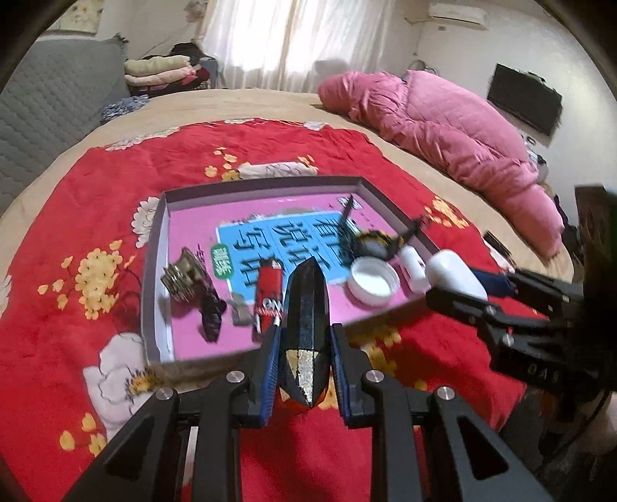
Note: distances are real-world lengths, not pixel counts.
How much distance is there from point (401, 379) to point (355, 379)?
132 millimetres

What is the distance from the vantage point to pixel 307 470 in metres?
0.118

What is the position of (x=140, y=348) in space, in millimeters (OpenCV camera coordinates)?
(-131, 62, 147)

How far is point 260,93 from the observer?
3.724ft

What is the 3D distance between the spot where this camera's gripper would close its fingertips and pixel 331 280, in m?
0.107

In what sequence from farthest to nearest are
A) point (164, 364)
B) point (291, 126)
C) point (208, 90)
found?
point (208, 90) > point (291, 126) > point (164, 364)

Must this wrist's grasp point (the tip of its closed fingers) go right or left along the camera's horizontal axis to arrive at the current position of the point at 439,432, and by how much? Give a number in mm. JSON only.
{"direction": "right", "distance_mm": 41}

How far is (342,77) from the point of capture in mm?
829

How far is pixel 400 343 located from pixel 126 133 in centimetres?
86.9

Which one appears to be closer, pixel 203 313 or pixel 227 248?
pixel 203 313

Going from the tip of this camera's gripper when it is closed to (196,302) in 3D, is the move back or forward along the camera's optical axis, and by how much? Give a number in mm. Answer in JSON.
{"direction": "forward", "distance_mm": 58}

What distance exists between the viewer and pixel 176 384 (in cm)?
14.3

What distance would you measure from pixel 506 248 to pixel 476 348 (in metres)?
0.299

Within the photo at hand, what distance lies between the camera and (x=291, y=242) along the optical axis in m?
0.260

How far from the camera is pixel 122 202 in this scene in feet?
0.855

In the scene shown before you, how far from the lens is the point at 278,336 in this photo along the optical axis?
0.108 meters

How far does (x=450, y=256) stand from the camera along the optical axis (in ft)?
0.485

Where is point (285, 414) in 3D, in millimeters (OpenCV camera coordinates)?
(-15, 106, 151)

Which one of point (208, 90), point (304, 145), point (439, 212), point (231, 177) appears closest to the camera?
point (231, 177)

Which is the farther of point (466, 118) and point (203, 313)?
point (466, 118)

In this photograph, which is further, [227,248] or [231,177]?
[231,177]

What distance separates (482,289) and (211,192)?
0.312 meters

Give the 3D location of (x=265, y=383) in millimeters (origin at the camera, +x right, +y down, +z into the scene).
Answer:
(-14, 40, 76)

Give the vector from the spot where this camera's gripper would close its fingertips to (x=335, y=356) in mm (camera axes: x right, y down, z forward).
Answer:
(13, 1, -37)

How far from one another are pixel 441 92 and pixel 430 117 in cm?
17.8

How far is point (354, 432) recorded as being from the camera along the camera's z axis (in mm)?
144

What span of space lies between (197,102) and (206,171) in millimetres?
876
